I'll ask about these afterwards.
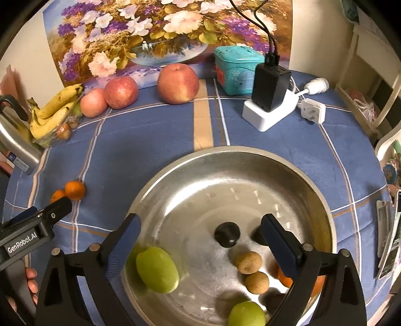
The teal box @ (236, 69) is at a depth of 8.3 inches.
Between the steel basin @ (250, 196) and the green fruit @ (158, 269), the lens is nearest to the green fruit.
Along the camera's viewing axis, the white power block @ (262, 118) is 7.9 inches out.
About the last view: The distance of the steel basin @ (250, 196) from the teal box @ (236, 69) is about 8.0 inches.
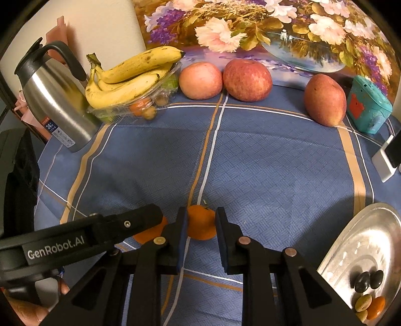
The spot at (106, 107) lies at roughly 8.4 inches from the camera.
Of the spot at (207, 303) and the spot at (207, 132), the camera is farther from the spot at (207, 132).
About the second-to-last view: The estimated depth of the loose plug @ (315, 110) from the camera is 7.7 inches.
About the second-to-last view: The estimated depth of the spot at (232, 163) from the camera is 6.9 inches.
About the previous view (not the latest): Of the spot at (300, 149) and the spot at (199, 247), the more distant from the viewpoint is the spot at (300, 149).
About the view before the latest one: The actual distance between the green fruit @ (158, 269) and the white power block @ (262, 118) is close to 9.0 inches.
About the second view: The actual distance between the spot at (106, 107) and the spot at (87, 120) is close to 3.4 inches.
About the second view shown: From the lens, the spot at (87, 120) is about 9.8 inches away.
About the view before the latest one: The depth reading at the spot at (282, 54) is 9.3 inches.
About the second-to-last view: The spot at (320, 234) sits 4.9 inches from the camera.
